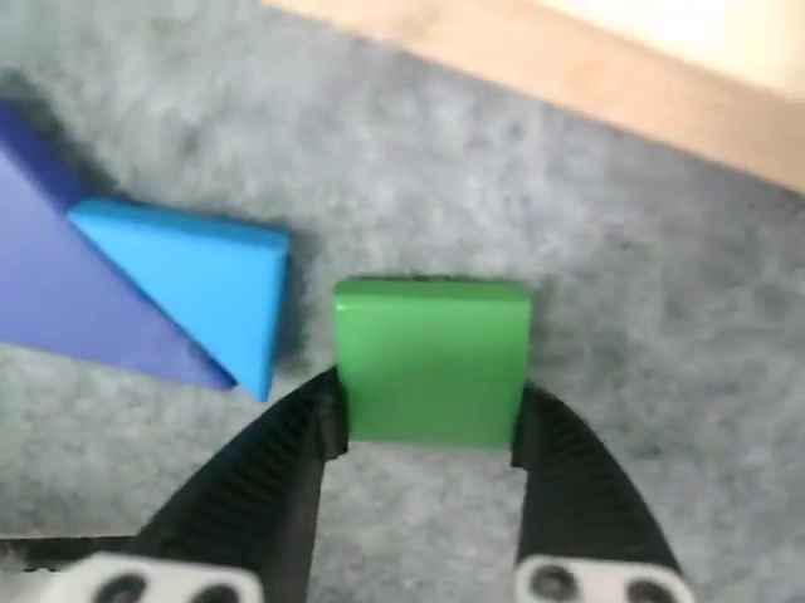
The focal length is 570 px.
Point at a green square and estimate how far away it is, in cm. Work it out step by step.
Location: (432, 352)
Edges: (338, 359), (525, 365)
Size in pixels = sqrt((525 - 338)^2 + (365 - 359)^2) = 187 px
Physical size: about 3.4 cm
Depth = focal length * physical size / size in pixels = 570 * 3.4 / 187 = 10.4 cm
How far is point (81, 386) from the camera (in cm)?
12.5
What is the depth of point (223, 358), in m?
0.106
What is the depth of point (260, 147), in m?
0.094
